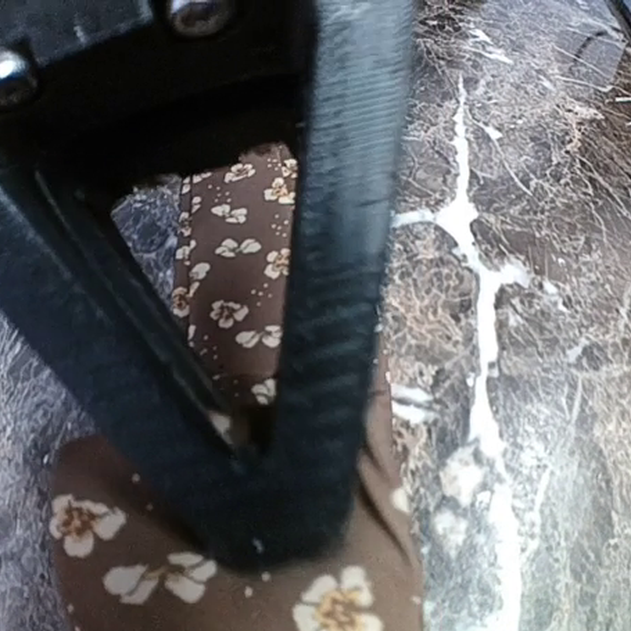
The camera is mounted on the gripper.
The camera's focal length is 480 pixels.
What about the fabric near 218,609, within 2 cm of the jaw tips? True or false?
False
